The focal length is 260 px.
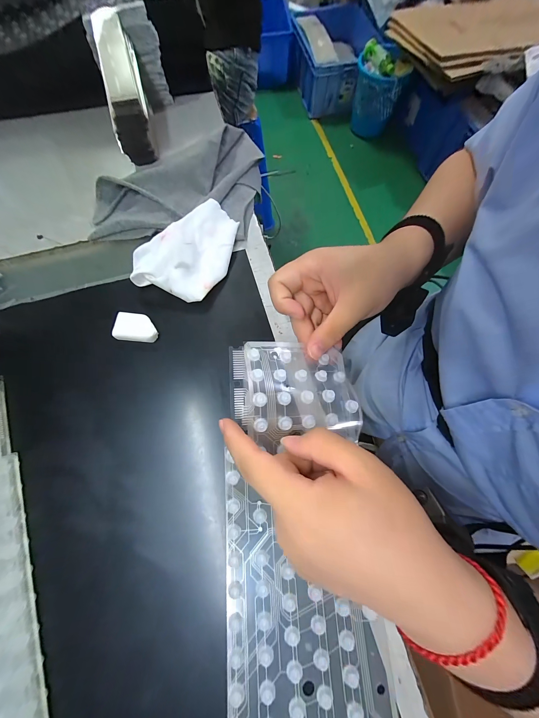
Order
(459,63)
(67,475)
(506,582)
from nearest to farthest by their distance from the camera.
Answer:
(506,582) < (67,475) < (459,63)

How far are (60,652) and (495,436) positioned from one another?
372 mm

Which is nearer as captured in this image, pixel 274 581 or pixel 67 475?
pixel 274 581

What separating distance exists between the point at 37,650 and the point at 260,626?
156 mm

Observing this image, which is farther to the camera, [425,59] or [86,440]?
[425,59]

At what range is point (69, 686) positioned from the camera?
0.563ft

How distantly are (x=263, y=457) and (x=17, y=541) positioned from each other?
20.6 centimetres

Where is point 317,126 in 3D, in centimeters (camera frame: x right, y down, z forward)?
(33.2, -161.6, 185.6)

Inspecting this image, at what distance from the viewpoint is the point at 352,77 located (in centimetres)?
182.0

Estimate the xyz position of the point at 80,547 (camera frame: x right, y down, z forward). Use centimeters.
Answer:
(-14.9, 14.9, 19.6)

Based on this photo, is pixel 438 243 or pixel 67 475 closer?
pixel 67 475

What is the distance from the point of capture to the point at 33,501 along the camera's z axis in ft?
0.67

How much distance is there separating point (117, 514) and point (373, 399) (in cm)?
32.5

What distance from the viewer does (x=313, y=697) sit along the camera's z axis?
0.17 metres

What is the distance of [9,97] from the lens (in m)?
0.34

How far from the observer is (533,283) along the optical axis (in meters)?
0.18

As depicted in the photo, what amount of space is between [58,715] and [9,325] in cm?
30.7

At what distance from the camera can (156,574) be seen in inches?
7.58

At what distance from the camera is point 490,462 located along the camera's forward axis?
0.24 m

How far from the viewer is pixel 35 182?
327 millimetres

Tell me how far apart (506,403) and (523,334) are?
0.05 m

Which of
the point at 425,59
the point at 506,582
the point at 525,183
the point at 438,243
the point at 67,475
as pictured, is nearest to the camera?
the point at 506,582

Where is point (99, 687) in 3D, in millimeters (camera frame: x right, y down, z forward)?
(-122, 235, 176)
